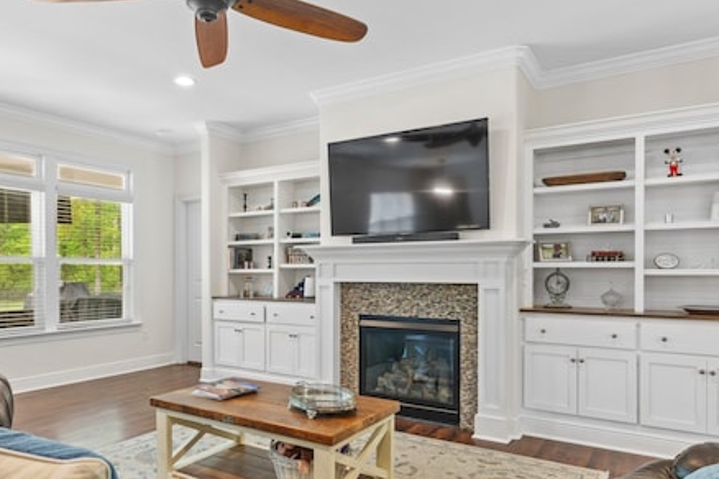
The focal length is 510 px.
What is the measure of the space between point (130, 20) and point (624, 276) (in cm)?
381

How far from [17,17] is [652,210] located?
14.5 ft

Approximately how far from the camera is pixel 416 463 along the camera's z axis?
3002 mm

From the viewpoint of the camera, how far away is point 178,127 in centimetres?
562

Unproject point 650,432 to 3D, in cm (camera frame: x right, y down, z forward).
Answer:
(189, 126, 326)

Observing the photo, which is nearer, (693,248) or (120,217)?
(693,248)

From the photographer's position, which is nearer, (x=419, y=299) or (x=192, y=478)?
(x=192, y=478)

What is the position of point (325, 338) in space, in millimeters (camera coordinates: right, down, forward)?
(-291, 864, 4328)

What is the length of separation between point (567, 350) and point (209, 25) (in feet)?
9.75

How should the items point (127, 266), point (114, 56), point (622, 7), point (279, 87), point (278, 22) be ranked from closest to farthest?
1. point (278, 22)
2. point (622, 7)
3. point (114, 56)
4. point (279, 87)
5. point (127, 266)

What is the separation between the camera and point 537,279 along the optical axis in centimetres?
409

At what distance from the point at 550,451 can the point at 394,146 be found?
96.6 inches

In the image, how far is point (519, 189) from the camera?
372 centimetres

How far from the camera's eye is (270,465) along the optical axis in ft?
8.76

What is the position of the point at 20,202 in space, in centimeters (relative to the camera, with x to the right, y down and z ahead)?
(-332, -35, 497)

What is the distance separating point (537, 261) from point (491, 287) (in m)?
0.60

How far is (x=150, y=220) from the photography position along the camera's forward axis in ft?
20.0

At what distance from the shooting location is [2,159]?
15.9 ft

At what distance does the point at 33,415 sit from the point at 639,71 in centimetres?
532

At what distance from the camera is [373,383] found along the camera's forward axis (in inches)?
164

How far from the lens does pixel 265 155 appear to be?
5781 millimetres

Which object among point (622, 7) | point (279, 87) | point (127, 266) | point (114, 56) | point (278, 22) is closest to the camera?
point (278, 22)

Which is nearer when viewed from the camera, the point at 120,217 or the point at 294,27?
the point at 294,27
